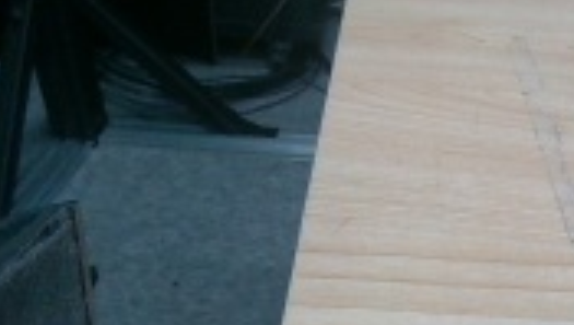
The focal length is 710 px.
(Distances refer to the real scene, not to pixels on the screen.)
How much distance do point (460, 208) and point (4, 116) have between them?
807mm

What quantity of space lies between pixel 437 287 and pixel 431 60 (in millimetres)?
135

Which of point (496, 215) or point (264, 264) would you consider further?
point (264, 264)

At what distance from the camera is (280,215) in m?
1.03

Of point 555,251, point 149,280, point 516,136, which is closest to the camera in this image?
point 555,251

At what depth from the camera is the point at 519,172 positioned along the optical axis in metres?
0.25

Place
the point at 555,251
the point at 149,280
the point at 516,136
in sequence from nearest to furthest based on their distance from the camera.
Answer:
the point at 555,251 → the point at 516,136 → the point at 149,280

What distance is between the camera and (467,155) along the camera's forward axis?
0.26 meters

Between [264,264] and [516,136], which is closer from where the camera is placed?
[516,136]

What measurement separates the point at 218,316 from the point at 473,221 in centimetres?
66.8

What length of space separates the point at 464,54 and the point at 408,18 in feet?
0.13

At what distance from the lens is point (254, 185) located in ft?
3.57

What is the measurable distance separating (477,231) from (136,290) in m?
0.73

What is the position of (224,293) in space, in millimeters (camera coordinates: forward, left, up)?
(895, 75, -165)

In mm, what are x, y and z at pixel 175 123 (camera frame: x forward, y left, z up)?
(1201, 178, 63)

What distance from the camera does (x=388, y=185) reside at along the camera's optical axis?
24.6 cm

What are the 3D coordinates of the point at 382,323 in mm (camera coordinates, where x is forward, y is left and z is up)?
(195, -27, -45)

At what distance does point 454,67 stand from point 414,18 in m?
0.05

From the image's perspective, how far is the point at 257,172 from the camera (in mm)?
1111

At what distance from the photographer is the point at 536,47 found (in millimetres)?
325

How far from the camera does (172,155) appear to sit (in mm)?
1145

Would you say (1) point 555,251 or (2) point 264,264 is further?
(2) point 264,264

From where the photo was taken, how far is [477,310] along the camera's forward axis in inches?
7.83
